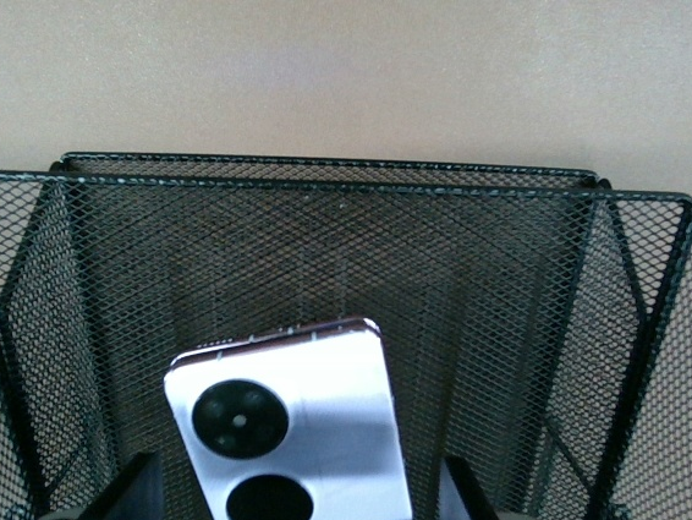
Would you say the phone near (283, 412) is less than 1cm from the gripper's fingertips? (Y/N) N
